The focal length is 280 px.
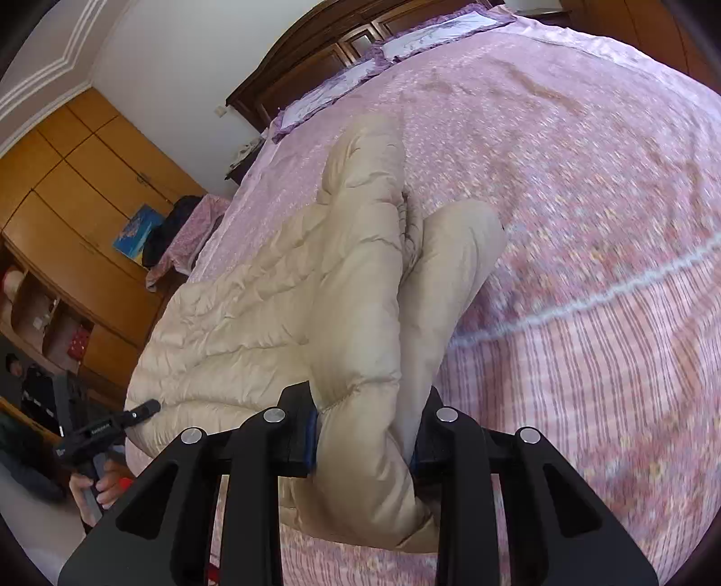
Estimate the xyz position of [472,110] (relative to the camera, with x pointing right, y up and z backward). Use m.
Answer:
(0.186, 0.302, -0.352)

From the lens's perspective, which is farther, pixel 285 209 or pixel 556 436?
pixel 285 209

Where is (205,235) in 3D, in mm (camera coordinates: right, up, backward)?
(-986, 393, -1564)

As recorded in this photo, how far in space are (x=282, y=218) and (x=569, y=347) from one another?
1.744 ft

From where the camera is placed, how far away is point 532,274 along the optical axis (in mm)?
170

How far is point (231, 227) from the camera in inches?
31.40

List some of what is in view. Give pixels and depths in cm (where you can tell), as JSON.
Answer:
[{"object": "wardrobe", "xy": [81, 180]}, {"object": "wooden headboard", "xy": [307, 59], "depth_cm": 128.3}]

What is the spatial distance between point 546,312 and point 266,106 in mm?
2088

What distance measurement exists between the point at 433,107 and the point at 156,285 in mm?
2018

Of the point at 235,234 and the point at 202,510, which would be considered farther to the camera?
the point at 235,234

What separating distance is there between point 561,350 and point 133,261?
2212 mm

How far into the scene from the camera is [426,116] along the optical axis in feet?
1.411

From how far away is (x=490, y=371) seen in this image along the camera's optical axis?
156 mm

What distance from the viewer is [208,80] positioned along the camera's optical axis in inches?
53.88

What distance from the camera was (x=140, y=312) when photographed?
1497 millimetres

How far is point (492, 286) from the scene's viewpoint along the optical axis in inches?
7.33

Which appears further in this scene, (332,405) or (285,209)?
(285,209)

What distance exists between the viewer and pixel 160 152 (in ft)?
5.871
